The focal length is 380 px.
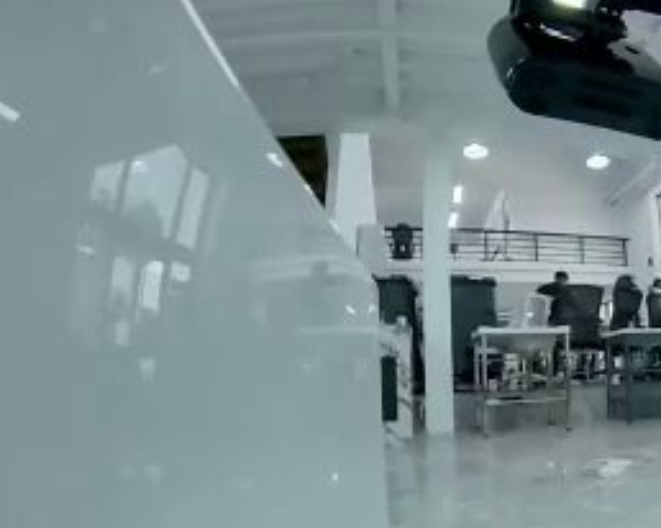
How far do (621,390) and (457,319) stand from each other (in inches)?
63.58

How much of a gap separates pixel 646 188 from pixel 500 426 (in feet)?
14.868

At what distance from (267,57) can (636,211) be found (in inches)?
205.14

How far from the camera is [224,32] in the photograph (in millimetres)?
3079

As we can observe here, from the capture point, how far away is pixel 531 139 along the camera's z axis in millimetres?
3268

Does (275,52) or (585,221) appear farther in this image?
(585,221)

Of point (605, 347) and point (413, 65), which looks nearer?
point (605, 347)

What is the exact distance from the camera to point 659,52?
2003 mm

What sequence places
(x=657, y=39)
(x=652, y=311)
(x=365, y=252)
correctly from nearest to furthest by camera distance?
(x=657, y=39) < (x=652, y=311) < (x=365, y=252)

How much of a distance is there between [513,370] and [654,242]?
350.4cm

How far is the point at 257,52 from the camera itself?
10.784 ft

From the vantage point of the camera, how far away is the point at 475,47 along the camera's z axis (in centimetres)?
274.4

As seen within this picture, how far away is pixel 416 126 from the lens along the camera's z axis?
3.467 metres

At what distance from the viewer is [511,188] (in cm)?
535.1

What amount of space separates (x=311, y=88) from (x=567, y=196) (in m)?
3.891

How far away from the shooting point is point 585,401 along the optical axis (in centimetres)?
260.1

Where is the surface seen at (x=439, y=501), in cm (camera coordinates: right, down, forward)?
(33.4, 85.7, 121.4)

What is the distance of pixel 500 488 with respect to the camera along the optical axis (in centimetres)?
125.1

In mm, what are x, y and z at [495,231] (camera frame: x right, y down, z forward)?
(2312, -535, 5347)

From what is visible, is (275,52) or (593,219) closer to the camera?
(275,52)

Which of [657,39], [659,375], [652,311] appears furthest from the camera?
[652,311]

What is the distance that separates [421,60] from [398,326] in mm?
2147

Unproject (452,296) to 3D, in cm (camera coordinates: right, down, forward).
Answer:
(100.3, 25.6, 320.7)
